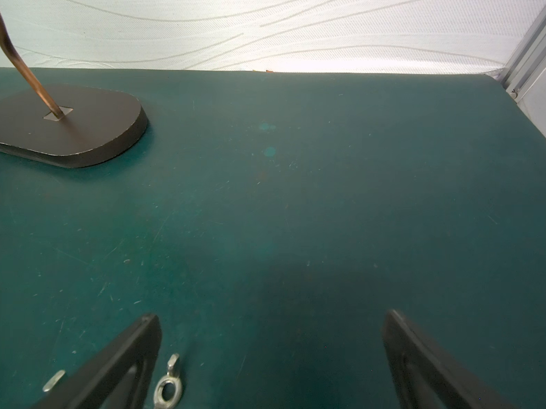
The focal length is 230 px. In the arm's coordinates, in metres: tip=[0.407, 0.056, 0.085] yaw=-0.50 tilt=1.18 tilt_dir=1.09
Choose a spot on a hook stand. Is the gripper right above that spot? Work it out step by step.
Hook stand: at (60, 125)
Spot straight below the gripper: (261, 364)
Offset right in the picture ≈ -0.247 m
Offset up in the picture ≈ 0.227 m
Picture right, in the arm's axes = (cos(yaw), sin(yaw)) = (cos(-0.50), sin(-0.50)) = (0.878, -0.479)
Picture up, in the arm's axes = (-sin(yaw), cos(yaw)) = (0.479, 0.878)
Move = offset right × picture right + offset up × picture up = -0.247 × (0.878, -0.479) + 0.227 × (0.479, 0.878) = (-0.108, 0.318) m
Target = tip + move = (0.407, 0.056) + (-0.108, 0.318) = (0.299, 0.374) m
Length of the move = √((-0.108)² + 0.318²) = 0.336 m
Lined up (within 0.02 m)? 0.336 ≥ 0.02, so no
